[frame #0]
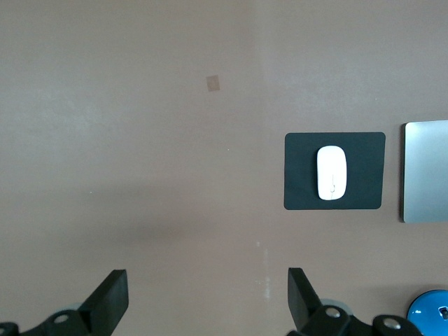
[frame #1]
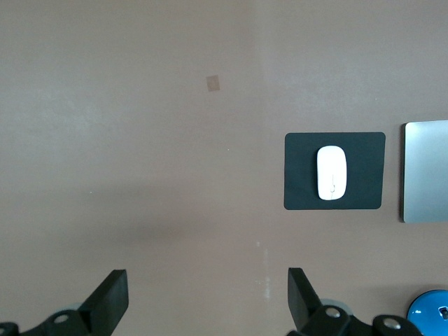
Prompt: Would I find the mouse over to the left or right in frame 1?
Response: Right

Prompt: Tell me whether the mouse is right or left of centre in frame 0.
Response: Right

